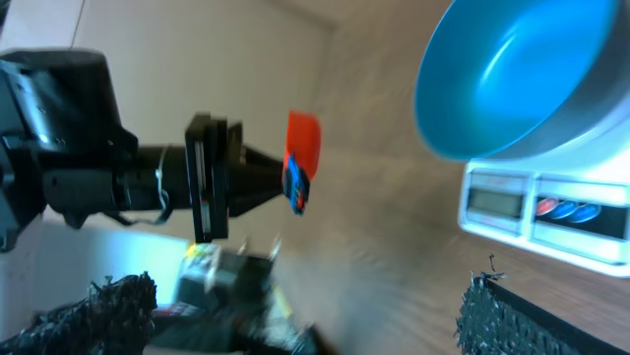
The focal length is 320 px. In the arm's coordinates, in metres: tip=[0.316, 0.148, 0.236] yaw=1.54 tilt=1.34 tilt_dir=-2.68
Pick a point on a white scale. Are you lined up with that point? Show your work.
White scale: at (545, 202)
Spot straight below the gripper: right of the picture
Error right in the picture ≈ -0.031 m
Error up in the picture ≈ 0.106 m
Picture right, in the arm's axes = (cos(yaw), sin(yaw)) = (cos(1.54), sin(1.54)) = (0.031, 1.000)
Picture up, in the arm's axes = (-sin(yaw), cos(yaw)) = (-1.000, 0.031)
Move = error right × picture right + error up × picture up = -0.031 × (0.031, 1.000) + 0.106 × (-1.000, 0.031) = (-0.107, -0.028) m
New position = tip + move = (0.316, 0.148) + (-0.107, -0.028) = (0.209, 0.120) m
Distance to move = √((-0.107)² + (-0.028)²) = 0.111 m
Lined up (within 0.02 m)? 0.111 ≥ 0.02, so no
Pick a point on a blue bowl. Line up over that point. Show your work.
Blue bowl: at (515, 48)
Spot straight below the gripper: right of the picture
Error right in the picture ≈ 0.013 m, after correcting for the viewing angle (in raw pixels, the point is left of the landing spot)
Error up in the picture ≈ 0.240 m
Picture right, in the arm's axes = (cos(yaw), sin(yaw)) = (cos(1.54), sin(1.54)) = (0.031, 1.000)
Picture up, in the arm's axes = (-sin(yaw), cos(yaw)) = (-1.000, 0.031)
Move = error right × picture right + error up × picture up = 0.013 × (0.031, 1.000) + 0.240 × (-1.000, 0.031) = (-0.240, 0.020) m
New position = tip + move = (0.316, 0.148) + (-0.240, 0.020) = (0.076, 0.168) m
Distance to move = √((-0.240)² + 0.020²) = 0.241 m
Lined up already (within 0.02 m)? 0.241 ≥ 0.02, so no
